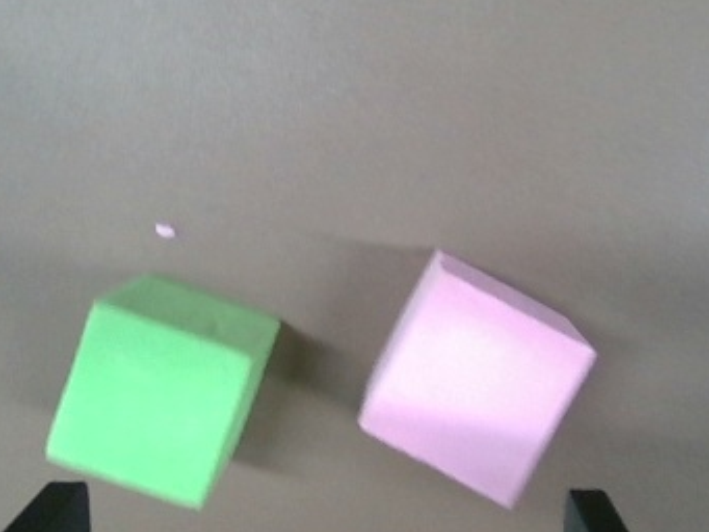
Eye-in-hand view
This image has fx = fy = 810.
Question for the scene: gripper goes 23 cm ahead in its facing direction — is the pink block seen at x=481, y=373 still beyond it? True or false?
false
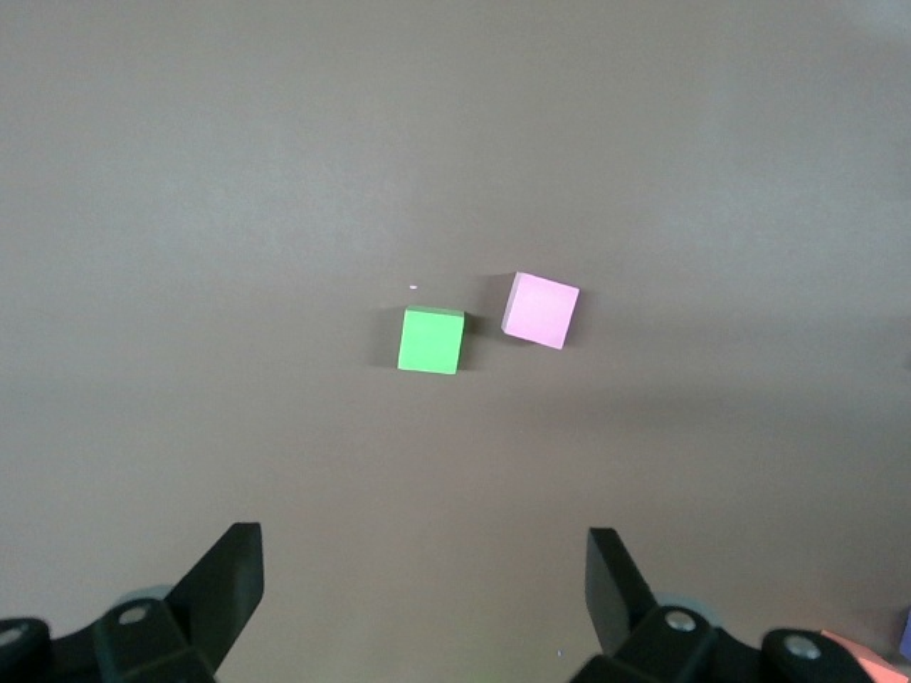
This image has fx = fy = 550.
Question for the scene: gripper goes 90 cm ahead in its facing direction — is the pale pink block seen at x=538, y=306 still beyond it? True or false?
false
